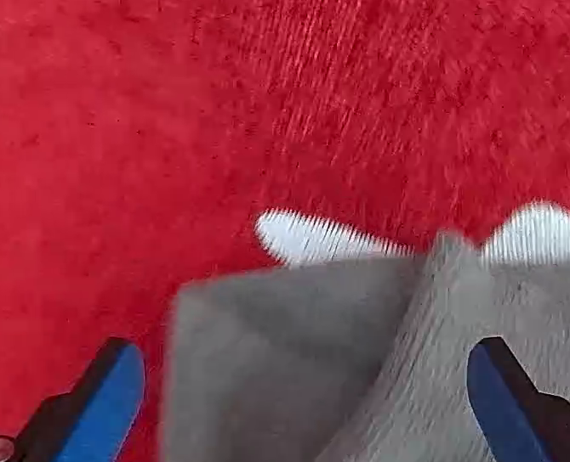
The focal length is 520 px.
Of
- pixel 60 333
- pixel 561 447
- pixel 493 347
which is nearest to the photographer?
pixel 561 447

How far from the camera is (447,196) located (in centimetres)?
15.6

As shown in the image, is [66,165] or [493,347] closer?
[493,347]

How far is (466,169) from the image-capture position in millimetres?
152

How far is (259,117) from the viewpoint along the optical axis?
158 millimetres

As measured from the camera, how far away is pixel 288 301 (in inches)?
5.52

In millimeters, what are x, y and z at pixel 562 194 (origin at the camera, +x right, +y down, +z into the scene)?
(88, -11, 149)

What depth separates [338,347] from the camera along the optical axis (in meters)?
0.141

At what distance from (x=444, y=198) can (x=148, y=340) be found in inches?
3.92

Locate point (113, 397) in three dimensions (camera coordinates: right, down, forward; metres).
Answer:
(-0.035, 0.034, 0.100)

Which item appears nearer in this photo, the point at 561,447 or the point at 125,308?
the point at 561,447

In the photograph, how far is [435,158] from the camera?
15.2cm

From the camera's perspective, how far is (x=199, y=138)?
162 mm

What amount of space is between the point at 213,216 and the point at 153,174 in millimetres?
24

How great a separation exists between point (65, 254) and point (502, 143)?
140mm

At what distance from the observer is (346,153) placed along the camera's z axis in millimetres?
157

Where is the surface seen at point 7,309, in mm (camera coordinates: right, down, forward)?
(-89, 26, 149)

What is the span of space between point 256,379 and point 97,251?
0.064 m

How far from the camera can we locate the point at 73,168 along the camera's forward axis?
164mm

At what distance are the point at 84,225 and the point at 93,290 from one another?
0.022m

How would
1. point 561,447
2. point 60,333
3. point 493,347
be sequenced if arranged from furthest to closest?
point 60,333 > point 493,347 > point 561,447

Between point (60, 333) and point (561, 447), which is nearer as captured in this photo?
point (561, 447)

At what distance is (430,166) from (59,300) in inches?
4.81
